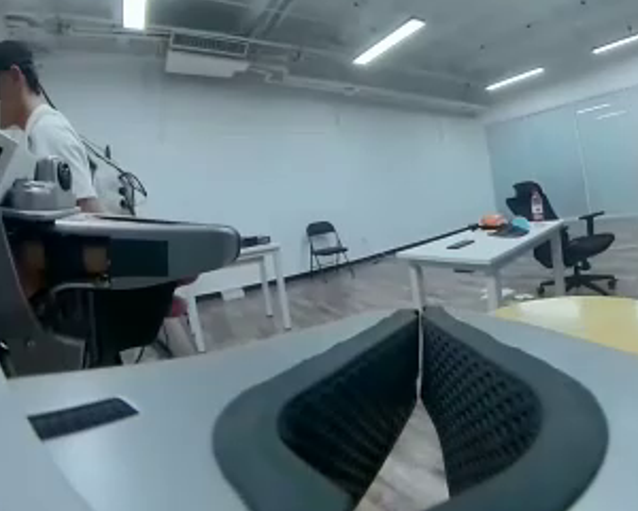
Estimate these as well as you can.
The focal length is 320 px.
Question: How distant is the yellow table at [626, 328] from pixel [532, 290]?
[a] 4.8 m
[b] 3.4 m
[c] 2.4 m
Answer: [c]

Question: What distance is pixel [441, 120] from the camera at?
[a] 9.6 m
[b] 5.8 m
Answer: [b]

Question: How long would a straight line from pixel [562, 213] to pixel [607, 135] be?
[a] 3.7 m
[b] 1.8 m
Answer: [b]

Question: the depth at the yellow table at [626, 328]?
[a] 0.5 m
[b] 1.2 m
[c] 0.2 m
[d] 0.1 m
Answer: [a]

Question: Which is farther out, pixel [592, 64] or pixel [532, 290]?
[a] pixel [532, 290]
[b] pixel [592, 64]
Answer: [b]

